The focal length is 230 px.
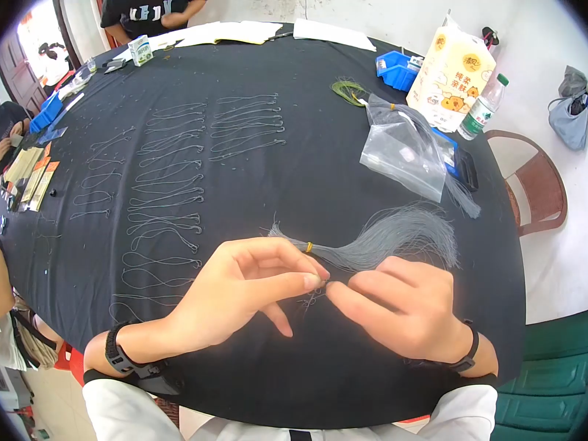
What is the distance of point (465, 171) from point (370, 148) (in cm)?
26.4

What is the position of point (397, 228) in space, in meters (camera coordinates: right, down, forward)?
(0.158, 0.011, 0.322)

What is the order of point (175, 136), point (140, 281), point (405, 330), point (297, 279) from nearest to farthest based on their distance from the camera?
1. point (405, 330)
2. point (297, 279)
3. point (140, 281)
4. point (175, 136)

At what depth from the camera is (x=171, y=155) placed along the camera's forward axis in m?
0.340

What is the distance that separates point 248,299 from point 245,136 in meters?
0.311

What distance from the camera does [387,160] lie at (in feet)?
1.090

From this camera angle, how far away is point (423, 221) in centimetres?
33.0

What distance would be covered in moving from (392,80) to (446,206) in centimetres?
35.7

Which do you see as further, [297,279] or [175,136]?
[175,136]

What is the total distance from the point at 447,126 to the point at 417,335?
530 mm

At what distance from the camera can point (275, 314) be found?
0.175m

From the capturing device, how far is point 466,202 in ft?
1.145

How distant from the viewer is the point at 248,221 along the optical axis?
30.5 centimetres

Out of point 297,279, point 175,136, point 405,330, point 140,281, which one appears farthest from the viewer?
point 175,136

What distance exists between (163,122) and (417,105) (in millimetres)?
557

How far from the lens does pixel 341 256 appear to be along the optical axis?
0.966ft

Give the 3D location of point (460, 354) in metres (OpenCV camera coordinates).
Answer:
(0.169, 0.135, 0.151)

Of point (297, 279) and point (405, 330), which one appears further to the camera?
point (297, 279)

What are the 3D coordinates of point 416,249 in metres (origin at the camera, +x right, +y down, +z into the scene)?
(0.190, 0.044, 0.311)

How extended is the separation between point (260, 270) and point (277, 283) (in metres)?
0.051

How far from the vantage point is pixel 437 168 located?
33.8cm

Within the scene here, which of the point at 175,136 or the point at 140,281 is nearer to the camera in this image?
the point at 140,281

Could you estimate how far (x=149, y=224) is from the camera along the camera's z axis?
0.286m
